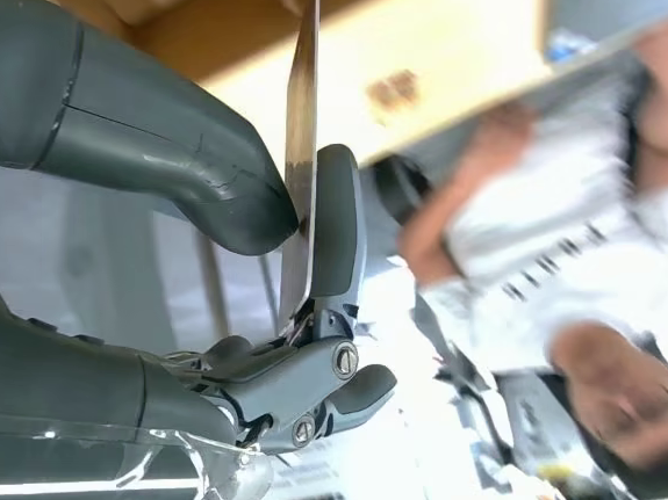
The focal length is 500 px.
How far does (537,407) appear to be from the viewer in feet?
5.961

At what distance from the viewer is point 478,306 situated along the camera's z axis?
2.733 ft

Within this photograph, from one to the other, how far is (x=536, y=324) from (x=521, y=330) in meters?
0.024

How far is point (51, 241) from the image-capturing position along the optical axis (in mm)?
2274

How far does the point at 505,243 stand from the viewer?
0.812 metres

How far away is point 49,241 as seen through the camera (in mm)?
2270

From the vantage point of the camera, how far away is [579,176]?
2.554 ft

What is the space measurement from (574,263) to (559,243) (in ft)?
0.122

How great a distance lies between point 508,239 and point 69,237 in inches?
46.70

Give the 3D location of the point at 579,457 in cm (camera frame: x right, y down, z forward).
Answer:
(81.0, 69.3, 171.3)

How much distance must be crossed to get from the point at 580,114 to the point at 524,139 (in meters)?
0.086

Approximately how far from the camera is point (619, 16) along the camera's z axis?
53.4 cm

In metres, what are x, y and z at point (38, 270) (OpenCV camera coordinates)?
(-1.562, 0.110, 2.513)

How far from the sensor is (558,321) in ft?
2.539

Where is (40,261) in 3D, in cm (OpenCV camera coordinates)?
(-149.2, 5.8, 241.1)

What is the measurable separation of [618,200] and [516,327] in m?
0.236

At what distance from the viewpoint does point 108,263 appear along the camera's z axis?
1.292 metres
